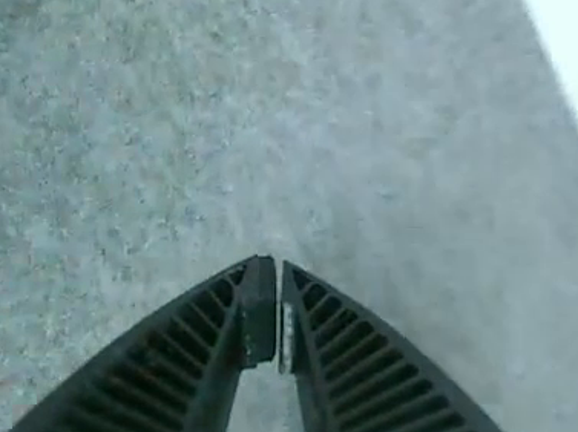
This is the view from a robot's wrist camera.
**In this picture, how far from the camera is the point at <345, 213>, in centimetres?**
It's roughly 35.2 centimetres from the lens.

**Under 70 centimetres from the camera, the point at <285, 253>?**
yes

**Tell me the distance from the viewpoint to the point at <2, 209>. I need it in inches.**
Depth: 11.2 inches.

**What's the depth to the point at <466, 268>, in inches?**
Approximately 15.1 inches.

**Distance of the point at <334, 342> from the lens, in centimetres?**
The camera is 11.0 centimetres from the point at <334, 342>.

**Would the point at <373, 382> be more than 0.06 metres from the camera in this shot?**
yes

